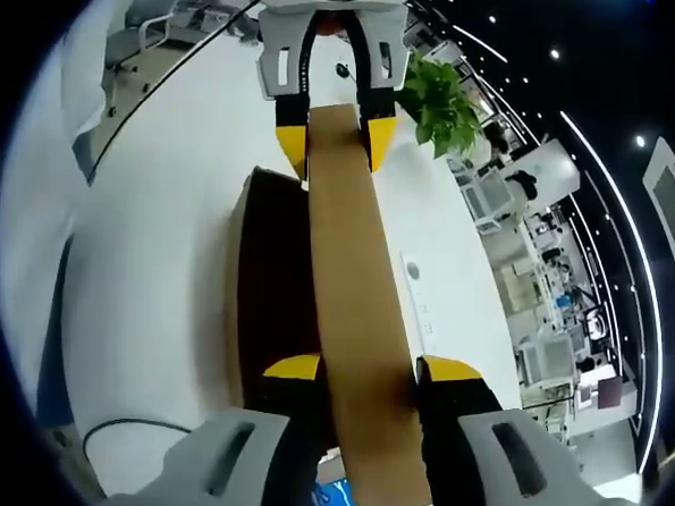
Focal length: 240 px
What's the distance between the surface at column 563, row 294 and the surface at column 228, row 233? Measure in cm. 578.1cm.
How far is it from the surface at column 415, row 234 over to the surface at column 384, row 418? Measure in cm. 52.3cm.
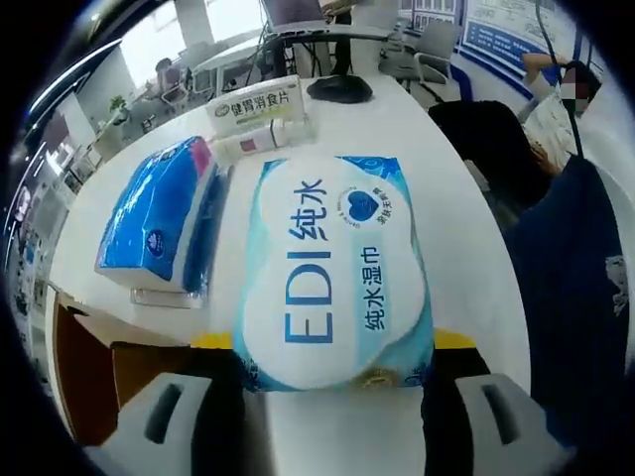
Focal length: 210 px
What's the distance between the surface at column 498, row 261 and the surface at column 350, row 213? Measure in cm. 14.5cm.
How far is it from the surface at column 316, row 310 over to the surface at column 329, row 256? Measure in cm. 2.1cm.
